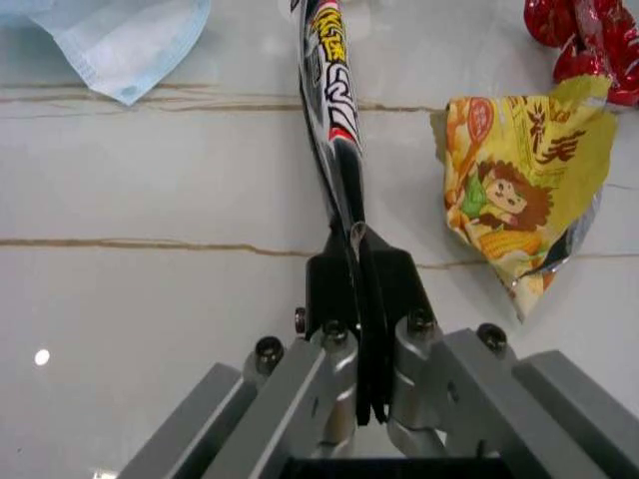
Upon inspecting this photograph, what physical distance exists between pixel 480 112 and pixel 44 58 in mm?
238

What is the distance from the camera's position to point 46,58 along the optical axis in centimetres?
18.6

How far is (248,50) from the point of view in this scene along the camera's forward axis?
21.8cm

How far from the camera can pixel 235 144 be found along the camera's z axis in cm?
16.9

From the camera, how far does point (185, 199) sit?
146 mm

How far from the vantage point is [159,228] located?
0.137 metres

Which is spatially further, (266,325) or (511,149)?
(511,149)

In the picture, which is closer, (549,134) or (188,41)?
(549,134)

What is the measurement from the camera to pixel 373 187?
0.168 m

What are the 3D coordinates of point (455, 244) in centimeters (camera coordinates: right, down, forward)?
(6.6, 0.1, 15.5)

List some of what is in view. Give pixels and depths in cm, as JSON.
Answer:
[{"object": "long black-silver wrapper", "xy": [331, 110], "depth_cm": 14.9}]

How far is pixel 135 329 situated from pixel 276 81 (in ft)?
0.458

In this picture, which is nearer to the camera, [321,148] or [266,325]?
[266,325]

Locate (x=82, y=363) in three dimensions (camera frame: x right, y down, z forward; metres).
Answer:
(-0.077, 0.030, 0.105)

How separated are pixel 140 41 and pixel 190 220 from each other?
0.412 ft

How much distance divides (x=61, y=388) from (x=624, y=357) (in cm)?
21.2

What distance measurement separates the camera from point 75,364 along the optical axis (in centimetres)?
10.5

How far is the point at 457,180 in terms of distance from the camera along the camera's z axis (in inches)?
5.74
